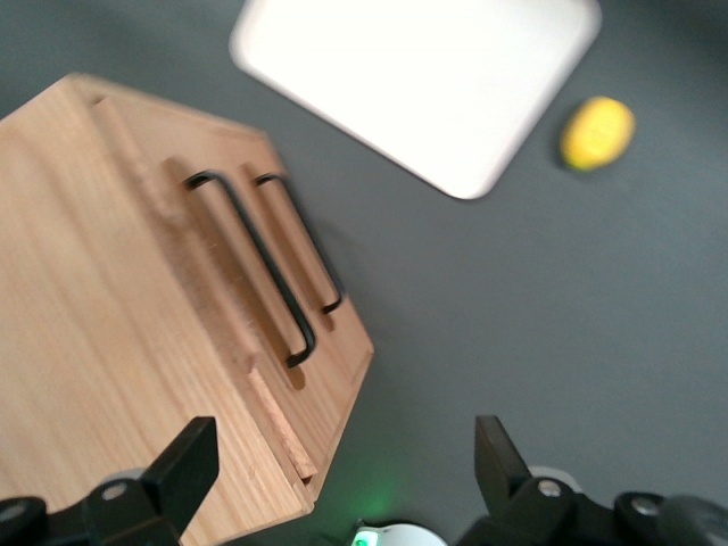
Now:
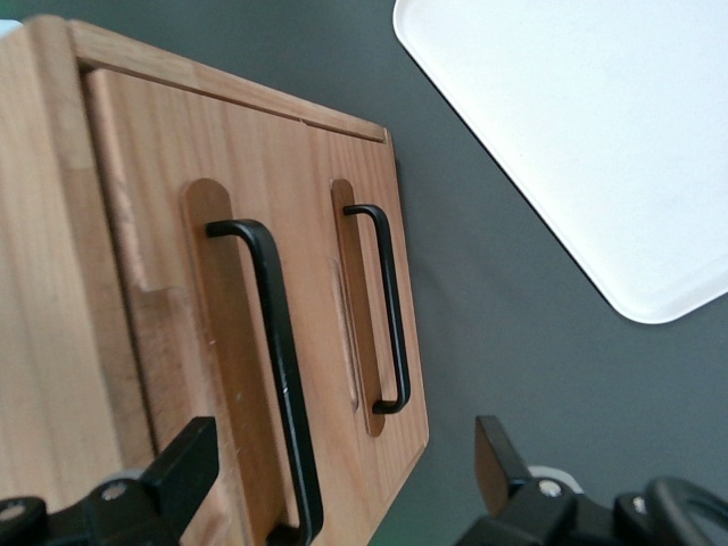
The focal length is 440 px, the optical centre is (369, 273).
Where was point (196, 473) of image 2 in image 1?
on the gripper
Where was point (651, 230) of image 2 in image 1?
[457, 140]
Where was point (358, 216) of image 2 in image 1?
[267, 183]
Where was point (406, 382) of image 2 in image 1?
[339, 283]
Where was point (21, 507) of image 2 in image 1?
on the gripper
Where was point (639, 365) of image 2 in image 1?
[484, 230]
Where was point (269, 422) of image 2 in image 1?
[261, 300]
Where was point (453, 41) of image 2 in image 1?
[290, 55]
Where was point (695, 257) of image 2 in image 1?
[487, 148]
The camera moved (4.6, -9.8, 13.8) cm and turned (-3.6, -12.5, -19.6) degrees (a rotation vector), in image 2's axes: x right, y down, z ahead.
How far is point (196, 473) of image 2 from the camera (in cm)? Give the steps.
Same point in image 1: it moves with the camera, so can't triangulate
Estimated depth ≈ 12.5 cm
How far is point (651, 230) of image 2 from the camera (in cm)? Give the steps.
Same point in image 1: (457, 140)
Lens distortion: small
Corrected for the turn = (457, 140) rotated by (3.6, 12.5, 19.6) degrees = (615, 156)
Parallax in y = 156 - 230 = -74 px
Pixels from centre = 156 - 273 = -117 px
Depth = (focal length · move down - pixels from centre · move ahead) / parallax = (440 · (-9.8) - (-117) · 13.8) / (-74) = (-4312 - (-1614.6)) / (-74) = -2697.4 / (-74) = 36.5 cm
